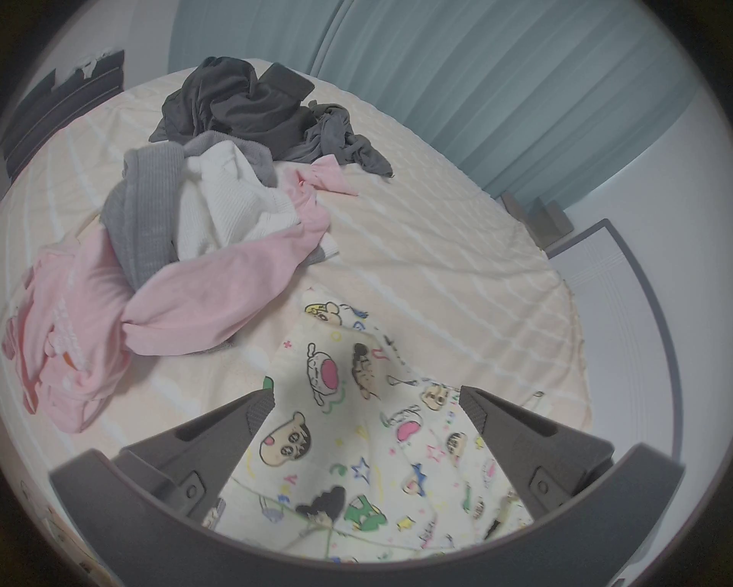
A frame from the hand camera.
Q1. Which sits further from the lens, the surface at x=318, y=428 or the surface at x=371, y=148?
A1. The surface at x=371, y=148 lies farther out.

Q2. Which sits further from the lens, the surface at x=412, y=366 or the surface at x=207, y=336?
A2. The surface at x=412, y=366 lies farther out.

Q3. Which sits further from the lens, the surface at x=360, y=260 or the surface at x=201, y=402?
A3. The surface at x=360, y=260 lies farther out.

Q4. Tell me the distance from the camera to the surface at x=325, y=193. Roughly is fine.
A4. Close to 29 centimetres.

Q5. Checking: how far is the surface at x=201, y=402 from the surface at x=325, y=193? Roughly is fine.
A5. approx 32 centimetres

